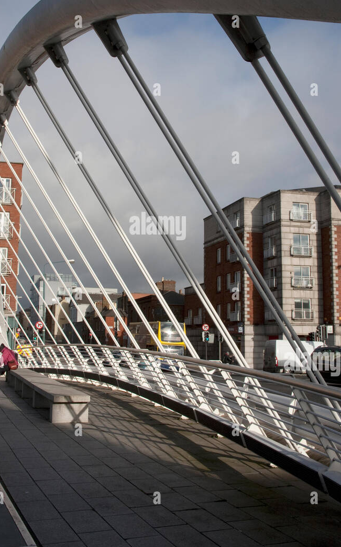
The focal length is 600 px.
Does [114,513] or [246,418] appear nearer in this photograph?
[114,513]

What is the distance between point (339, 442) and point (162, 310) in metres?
51.0

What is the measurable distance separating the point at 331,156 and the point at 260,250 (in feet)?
135

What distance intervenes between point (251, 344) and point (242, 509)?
128 ft

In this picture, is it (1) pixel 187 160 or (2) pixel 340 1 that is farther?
(1) pixel 187 160

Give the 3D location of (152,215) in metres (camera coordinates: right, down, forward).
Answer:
(-0.24, -0.79, 8.18)

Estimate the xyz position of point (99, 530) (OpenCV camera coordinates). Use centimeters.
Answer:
(-50, 181, 429)

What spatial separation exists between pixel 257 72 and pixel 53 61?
6605 mm

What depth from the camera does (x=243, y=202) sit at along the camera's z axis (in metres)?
44.6

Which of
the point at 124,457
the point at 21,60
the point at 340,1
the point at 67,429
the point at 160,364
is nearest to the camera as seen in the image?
the point at 340,1

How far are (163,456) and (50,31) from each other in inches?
300

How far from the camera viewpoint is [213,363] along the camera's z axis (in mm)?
7215

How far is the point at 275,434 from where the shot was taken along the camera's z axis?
7.30m

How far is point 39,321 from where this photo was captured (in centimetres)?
3148

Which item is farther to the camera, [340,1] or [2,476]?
[2,476]

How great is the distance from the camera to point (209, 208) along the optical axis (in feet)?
22.1

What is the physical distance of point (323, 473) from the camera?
4.80 metres

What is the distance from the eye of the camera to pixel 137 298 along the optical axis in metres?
76.0

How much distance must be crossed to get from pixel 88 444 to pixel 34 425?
164 cm

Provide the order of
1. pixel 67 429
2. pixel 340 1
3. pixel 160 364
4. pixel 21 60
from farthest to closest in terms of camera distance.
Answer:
pixel 21 60
pixel 160 364
pixel 67 429
pixel 340 1

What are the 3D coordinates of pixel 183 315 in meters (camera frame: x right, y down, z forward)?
(1.26, 4.24, 60.37)

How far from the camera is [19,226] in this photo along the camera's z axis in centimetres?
4169

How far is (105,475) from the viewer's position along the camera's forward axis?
19.4ft
